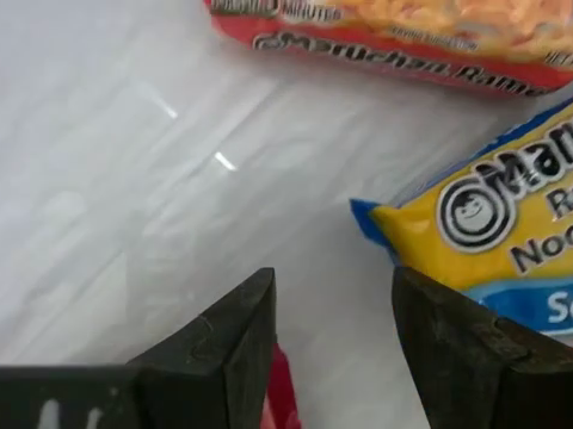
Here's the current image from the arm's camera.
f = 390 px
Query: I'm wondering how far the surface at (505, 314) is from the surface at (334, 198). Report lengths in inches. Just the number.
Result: 2.6
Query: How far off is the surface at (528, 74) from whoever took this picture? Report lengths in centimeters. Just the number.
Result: 11.6
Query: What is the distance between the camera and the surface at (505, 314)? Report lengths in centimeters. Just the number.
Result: 10.8
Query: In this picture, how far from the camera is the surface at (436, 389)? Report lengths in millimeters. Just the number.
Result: 78
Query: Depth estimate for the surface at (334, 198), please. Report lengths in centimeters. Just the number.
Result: 13.9
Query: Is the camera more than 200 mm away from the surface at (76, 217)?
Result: No.
